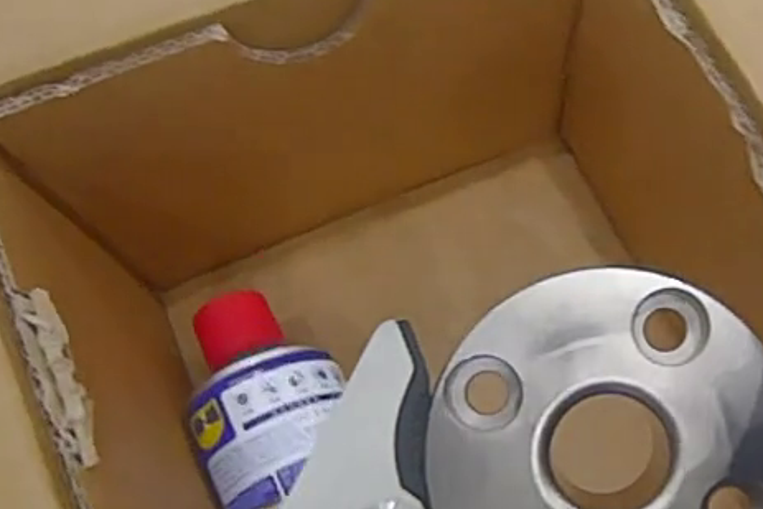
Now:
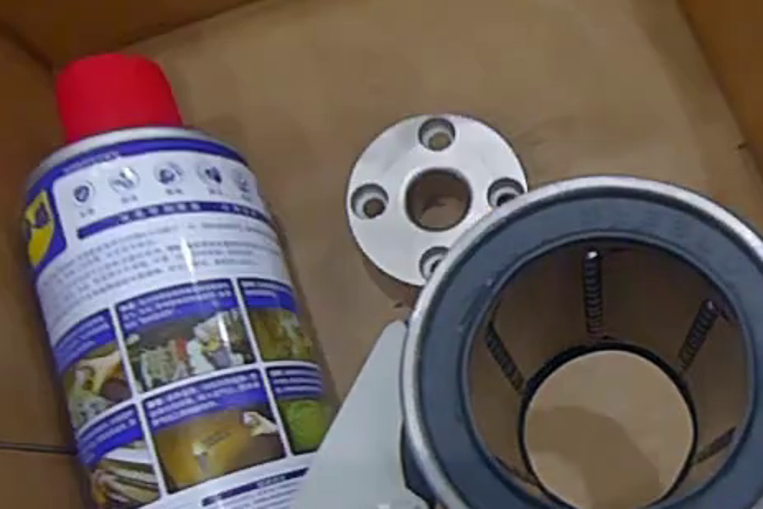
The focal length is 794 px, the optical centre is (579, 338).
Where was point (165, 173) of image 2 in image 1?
[294, 379]
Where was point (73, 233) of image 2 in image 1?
[240, 426]
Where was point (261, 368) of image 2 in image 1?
hidden
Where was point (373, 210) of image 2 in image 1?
hidden
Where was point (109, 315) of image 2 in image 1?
[273, 479]
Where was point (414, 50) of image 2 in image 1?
[426, 261]
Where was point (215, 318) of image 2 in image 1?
hidden
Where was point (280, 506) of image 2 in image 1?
out of view
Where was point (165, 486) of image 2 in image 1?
out of view
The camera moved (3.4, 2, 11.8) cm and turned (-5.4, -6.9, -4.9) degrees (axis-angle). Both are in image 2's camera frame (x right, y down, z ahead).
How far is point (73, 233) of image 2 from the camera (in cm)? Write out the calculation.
Match in image 1: (240, 426)
Lens distortion: small
Corrected for the turn = (240, 426) rotated by (5.4, 6.9, 4.9) degrees = (346, 325)
Shift in x = 346 − 73 = 273 px
Pixels from centre = 346 − 579 = -233 px
Depth = (focal length × move right − pixels from centre × move ahead) / shift = (794 × 3.4 − (-233) × 11.8) / 273 = (2699.6 − (-2749.4)) / 273 = 5449 / 273 = 20.0 cm
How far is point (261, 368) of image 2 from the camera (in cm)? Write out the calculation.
Match in image 1: hidden, so can't triangulate
Estimated depth ≈ 19.3 cm
